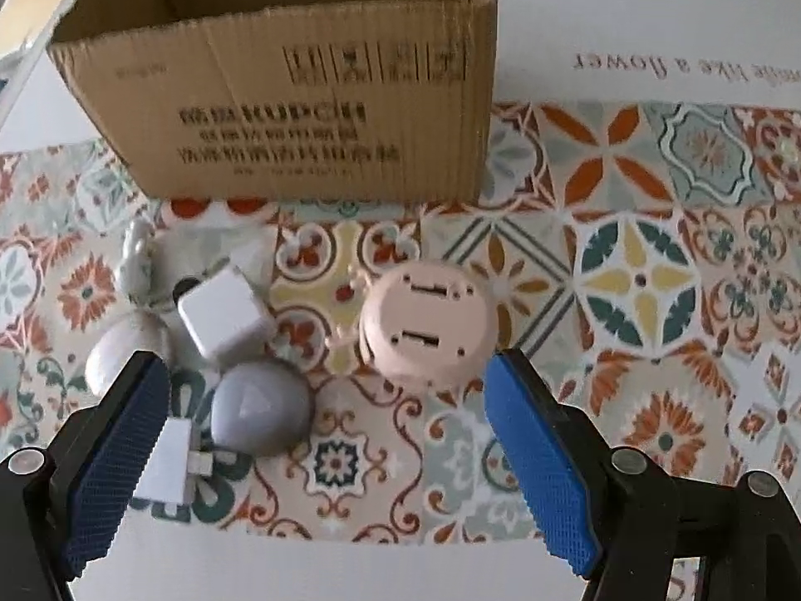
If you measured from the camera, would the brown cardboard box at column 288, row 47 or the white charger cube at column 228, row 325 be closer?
The brown cardboard box
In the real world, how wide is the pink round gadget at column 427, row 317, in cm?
6.9 centimeters
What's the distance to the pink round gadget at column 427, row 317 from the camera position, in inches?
9.7 inches
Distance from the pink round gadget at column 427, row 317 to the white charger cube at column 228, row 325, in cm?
10.5 centimeters
